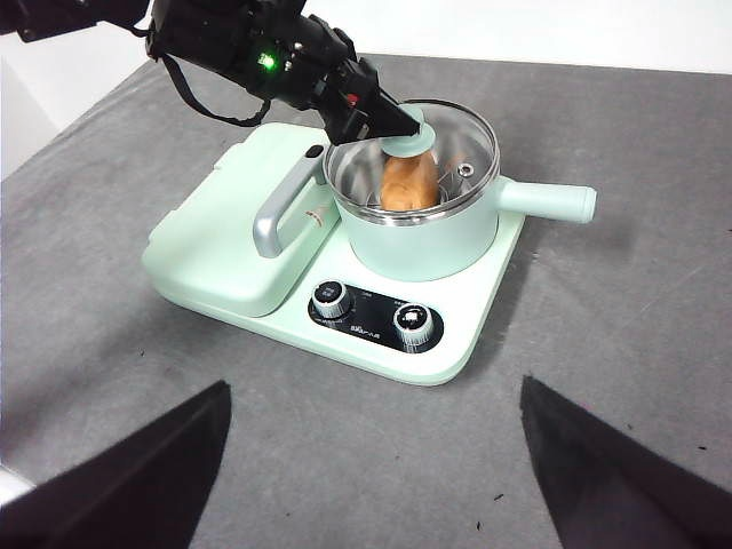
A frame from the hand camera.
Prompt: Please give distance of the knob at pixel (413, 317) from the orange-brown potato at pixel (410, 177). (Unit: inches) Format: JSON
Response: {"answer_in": 4.9}

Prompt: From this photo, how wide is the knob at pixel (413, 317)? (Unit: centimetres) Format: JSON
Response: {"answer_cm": 3.3}

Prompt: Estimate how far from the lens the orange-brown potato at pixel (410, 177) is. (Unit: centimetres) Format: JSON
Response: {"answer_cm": 46.2}

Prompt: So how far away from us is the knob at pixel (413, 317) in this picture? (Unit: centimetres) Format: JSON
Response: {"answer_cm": 44.7}

